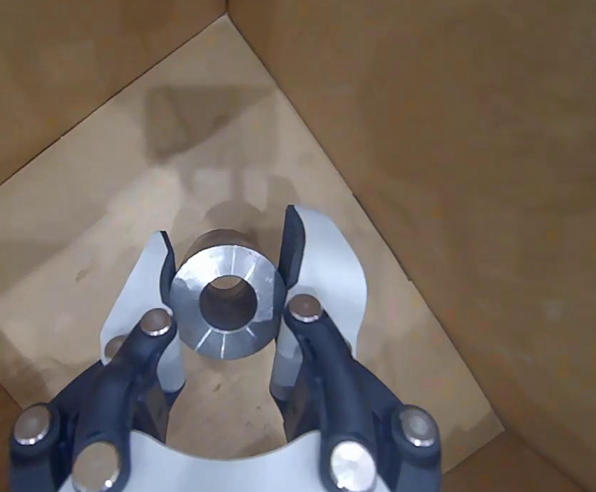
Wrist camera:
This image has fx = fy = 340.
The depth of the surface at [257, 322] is 11.3cm.
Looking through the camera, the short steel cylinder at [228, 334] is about 11.2cm away.
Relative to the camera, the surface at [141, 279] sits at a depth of 9.9cm.
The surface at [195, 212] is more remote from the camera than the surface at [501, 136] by 9.2cm.
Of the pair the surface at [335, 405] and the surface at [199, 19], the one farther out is the surface at [199, 19].
